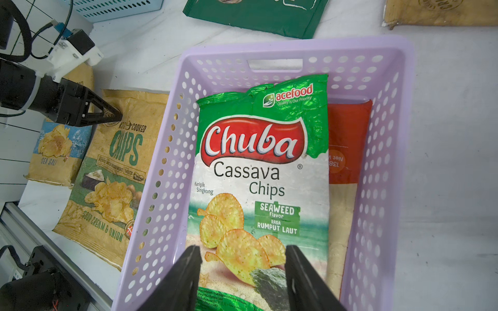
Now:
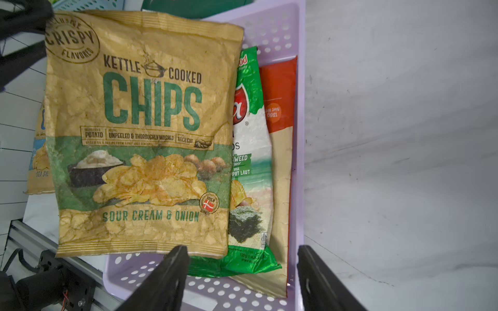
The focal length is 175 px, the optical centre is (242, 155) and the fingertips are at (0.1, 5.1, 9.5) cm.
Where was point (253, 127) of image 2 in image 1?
[309, 174]
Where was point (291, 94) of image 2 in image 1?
[361, 145]
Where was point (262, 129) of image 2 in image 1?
[321, 180]
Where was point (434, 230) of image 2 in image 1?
out of view
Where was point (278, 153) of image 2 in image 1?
[334, 213]
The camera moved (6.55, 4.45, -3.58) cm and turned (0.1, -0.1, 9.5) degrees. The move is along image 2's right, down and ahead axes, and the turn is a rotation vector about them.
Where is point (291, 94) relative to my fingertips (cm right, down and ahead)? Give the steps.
Same point in image 1: (361, 145)
Lens distortion: small
Corrected for the turn = (361, 145) rotated by (-0.1, 0.1, -9.5) degrees = (358, 126)
Disparity in x = 358 - 291 = 67 px
Pixels from centre = 358 - 242 = 116 px
Depth = (focal length * move right - pixels from centre * move ahead) / disparity = (175 * 6.55 - 116 * (-3.58)) / 67 = (1146.25 - (-415.28)) / 67 = 1561.53 / 67 = 23.3 cm
Right of the camera ~ 6.6 cm
Down from the camera ~ -7.6 cm
From the fingertips = (right, down, depth) - fingertips = (6.6, -7.6, 23.3) - (0.1, 5.1, 9.5) = (6.5, -12.7, 13.8) cm
Between the fingers? no
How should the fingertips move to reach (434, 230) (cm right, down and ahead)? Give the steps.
Same point in image 1: out of view, so can't triangulate
Depth by eye ~ 18.7 cm
Right of the camera ~ 20.7 cm
Down from the camera ~ 7.5 cm
From the fingertips = (right, down, depth) - fingertips = (20.7, 7.5, 18.7) - (0.1, 5.1, 9.5) = (20.6, 2.4, 9.2) cm
Between the fingers? no
